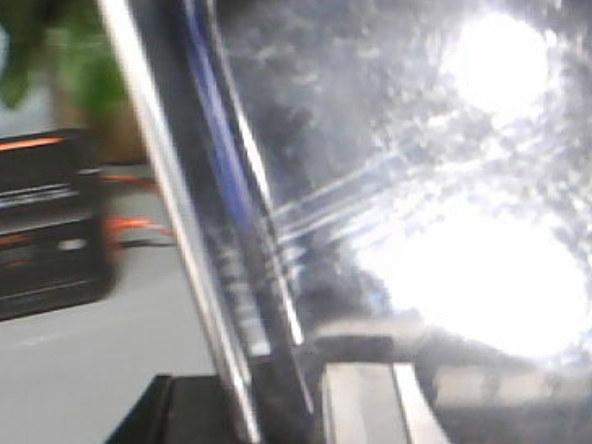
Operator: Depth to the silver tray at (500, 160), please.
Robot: 13.6 cm
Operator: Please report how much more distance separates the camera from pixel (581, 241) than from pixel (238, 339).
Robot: 2.5 cm
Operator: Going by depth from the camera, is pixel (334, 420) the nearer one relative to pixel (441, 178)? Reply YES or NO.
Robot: YES
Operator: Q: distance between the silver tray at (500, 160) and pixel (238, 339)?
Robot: 5.5 cm
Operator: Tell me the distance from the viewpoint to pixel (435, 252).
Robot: 13.3 cm
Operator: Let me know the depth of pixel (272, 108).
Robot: 13.0 cm
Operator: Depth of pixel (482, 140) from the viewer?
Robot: 13.6 cm
